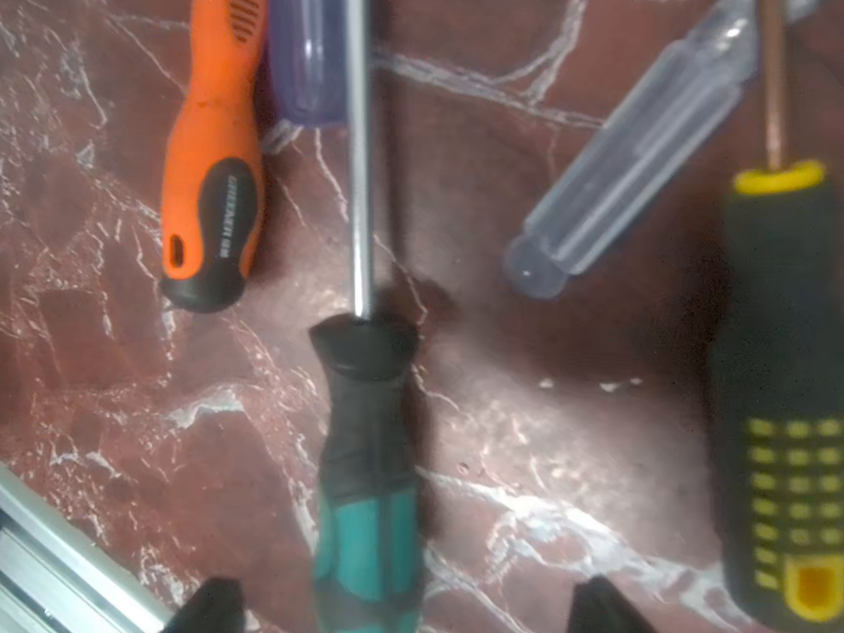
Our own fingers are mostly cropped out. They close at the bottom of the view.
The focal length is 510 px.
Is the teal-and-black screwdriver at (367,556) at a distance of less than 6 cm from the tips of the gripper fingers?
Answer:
yes
